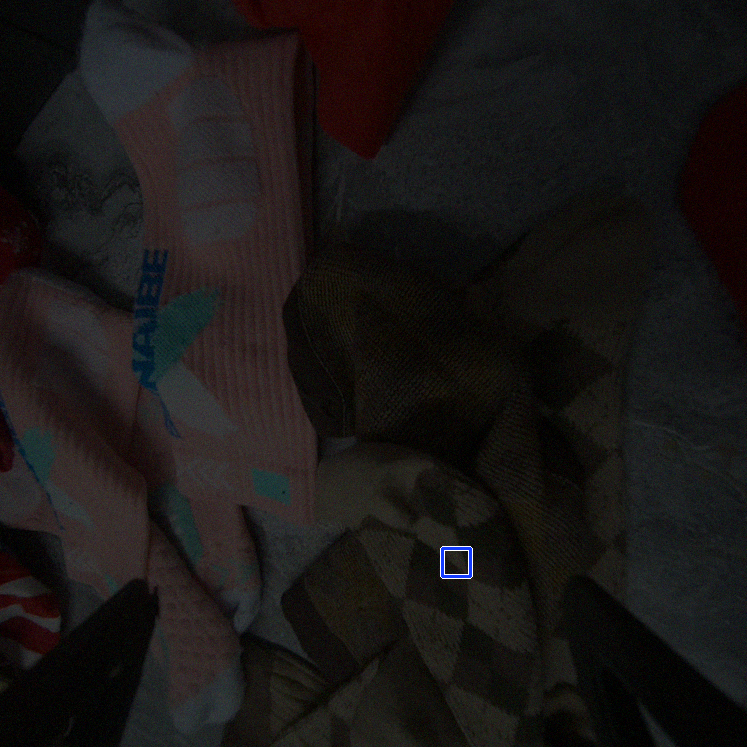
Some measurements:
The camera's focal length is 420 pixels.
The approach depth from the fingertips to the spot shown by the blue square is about 3.9 cm.
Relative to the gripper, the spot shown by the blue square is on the right.
